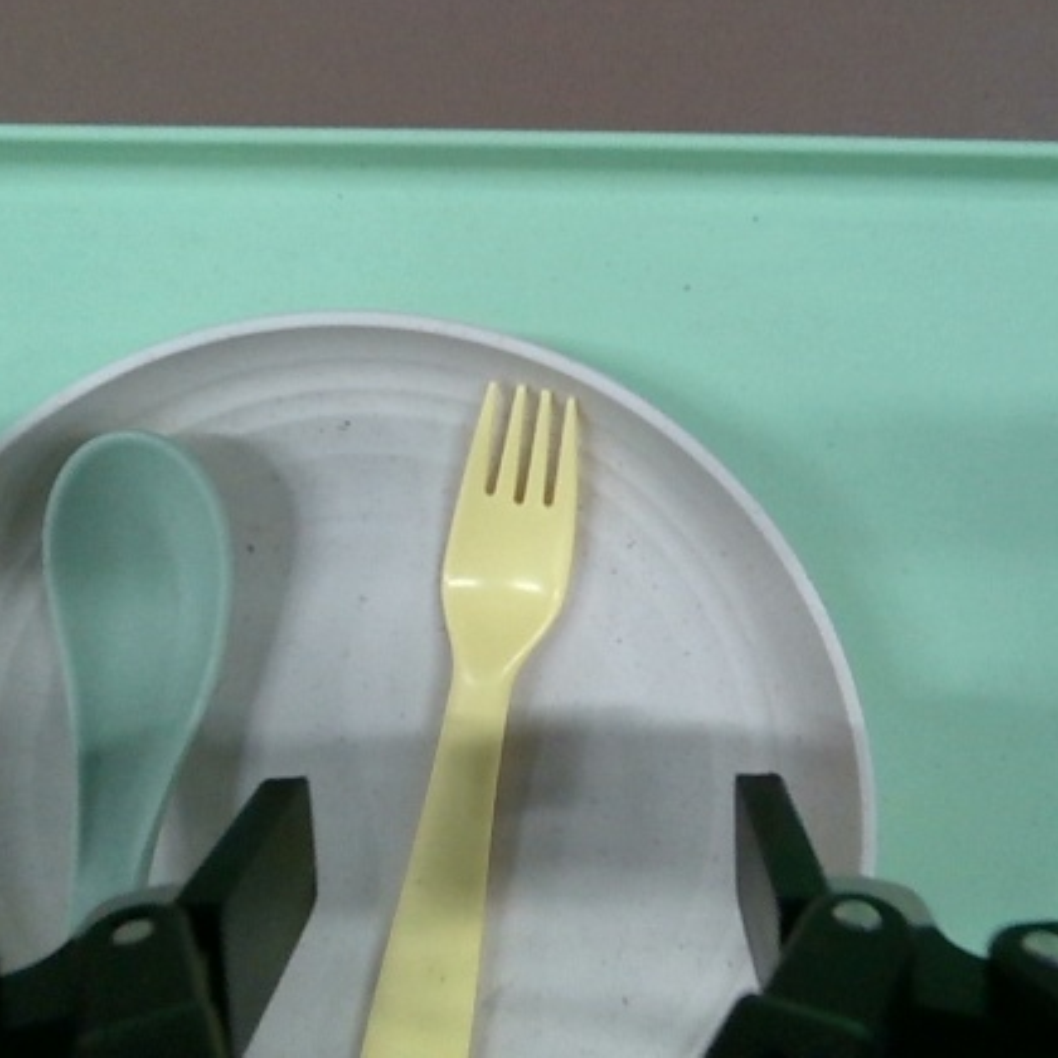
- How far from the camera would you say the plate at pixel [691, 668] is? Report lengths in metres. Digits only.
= 0.206
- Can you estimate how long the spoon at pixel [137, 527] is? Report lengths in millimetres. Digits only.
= 76
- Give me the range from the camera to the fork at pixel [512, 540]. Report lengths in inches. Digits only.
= 7.6
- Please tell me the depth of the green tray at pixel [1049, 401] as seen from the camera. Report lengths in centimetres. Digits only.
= 20.9
